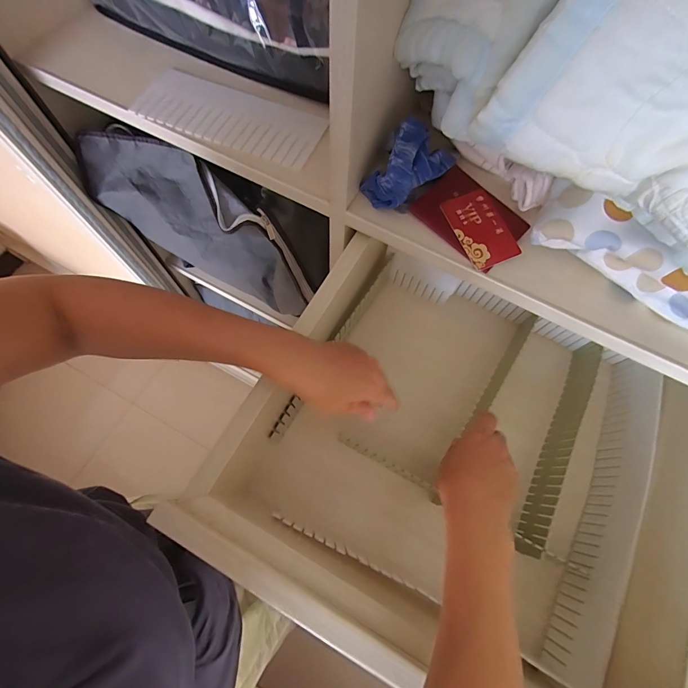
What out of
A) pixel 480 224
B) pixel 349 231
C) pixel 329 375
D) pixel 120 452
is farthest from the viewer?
pixel 120 452

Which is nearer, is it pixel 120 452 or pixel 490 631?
pixel 490 631

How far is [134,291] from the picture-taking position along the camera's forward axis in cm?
29.9

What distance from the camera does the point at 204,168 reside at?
1.739ft

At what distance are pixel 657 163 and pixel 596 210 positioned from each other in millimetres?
89

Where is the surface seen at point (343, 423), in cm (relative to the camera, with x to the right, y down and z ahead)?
(-0.1, 11.4, 49.9)

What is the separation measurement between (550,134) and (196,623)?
0.527m

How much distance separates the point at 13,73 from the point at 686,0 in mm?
668

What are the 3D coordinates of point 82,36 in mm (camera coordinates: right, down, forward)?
(-379, -446, 505)

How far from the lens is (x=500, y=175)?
1.322 feet

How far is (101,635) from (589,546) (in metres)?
0.493

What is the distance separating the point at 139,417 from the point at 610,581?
1436 mm

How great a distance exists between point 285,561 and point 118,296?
265 mm

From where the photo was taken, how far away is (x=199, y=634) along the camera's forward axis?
0.359 m

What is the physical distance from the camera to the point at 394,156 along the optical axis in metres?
0.344

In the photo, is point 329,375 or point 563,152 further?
point 329,375

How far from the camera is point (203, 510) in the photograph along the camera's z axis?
1.010 ft

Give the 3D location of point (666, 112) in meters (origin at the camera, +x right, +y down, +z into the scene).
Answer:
(0.181, -0.130, 0.196)

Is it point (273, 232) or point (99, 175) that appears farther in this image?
point (99, 175)

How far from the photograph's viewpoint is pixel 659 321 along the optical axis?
13.63 inches

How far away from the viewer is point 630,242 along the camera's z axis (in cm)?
29.3

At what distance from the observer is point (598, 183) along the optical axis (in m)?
0.236

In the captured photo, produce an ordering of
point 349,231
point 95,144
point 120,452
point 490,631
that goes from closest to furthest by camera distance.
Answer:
point 490,631, point 349,231, point 95,144, point 120,452
